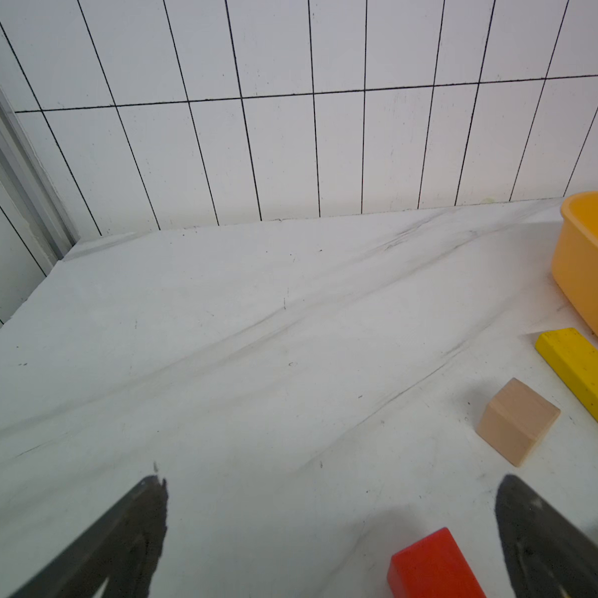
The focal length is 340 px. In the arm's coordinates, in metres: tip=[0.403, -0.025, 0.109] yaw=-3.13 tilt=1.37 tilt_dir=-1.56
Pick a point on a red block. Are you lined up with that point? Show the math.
Red block: pixel (429, 569)
Where the gripper would land, going straight down: (327, 593)
Gap right in the image ≈ 0.043 m
Gap up in the image ≈ 0.000 m
Image right, in the arm's axes = (cos(yaw), sin(yaw)) = (cos(-3.13), sin(-3.13)) = (-1.000, -0.012)
Image up, in the arm's axes = (-sin(yaw), cos(yaw)) = (0.012, -1.000)
Move = gap right · image right + gap up · image up = 0.043 · (-1.000, -0.012) + 0.000 · (0.012, -1.000) = (-0.043, -0.001) m
Goal = tip + move = (0.403, -0.025) + (-0.043, -0.001) = (0.360, -0.026) m
Distance to move = √((-0.043)² + (-0.001)²) = 0.043 m
Lined up (within 0.02 m)? 0.043 ≥ 0.02, so no
